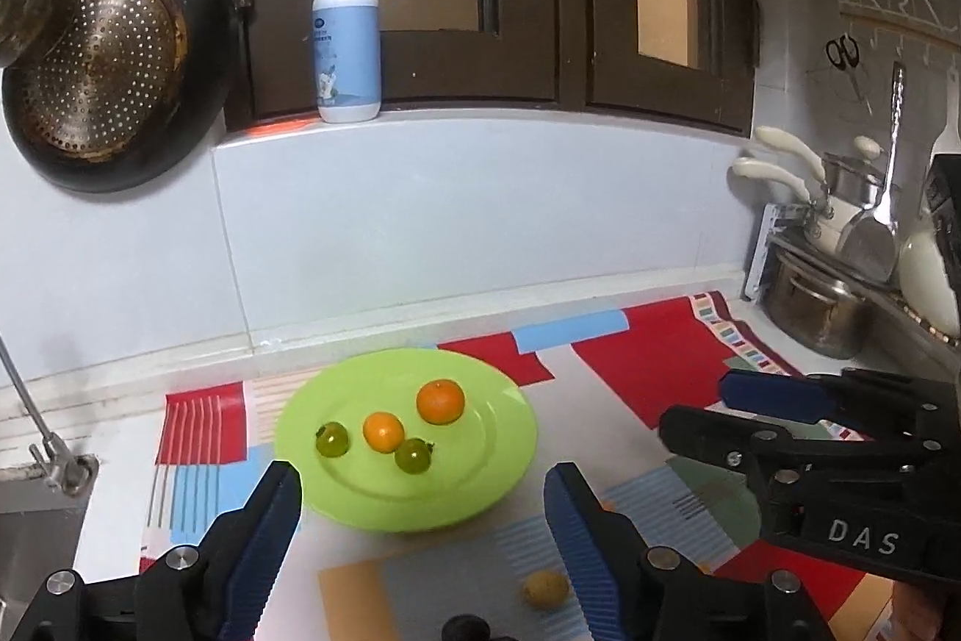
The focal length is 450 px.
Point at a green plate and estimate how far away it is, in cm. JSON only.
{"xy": [406, 509], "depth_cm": 31.0}
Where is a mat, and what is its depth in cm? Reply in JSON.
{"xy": [649, 355], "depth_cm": 47.7}
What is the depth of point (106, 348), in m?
0.391
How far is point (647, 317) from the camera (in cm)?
52.7
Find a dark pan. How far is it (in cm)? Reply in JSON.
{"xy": [120, 76], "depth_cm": 23.6}
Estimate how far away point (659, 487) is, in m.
0.324
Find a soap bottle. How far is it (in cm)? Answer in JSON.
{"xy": [345, 39], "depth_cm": 31.5}
